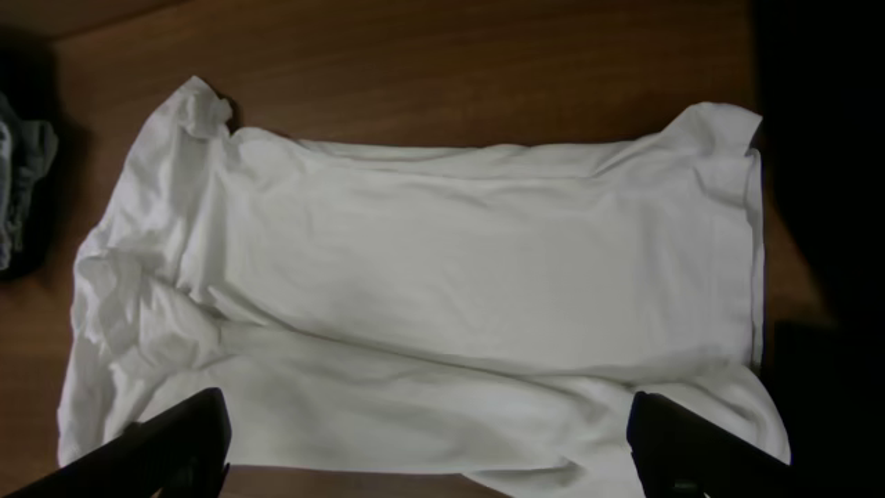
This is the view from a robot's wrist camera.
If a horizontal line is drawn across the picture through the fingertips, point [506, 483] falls below it.
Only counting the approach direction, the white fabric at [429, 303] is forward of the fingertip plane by 24.8 centimeters.
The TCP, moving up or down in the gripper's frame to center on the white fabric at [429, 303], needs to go 12.6 centimeters down.
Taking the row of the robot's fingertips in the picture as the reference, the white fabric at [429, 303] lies above it.
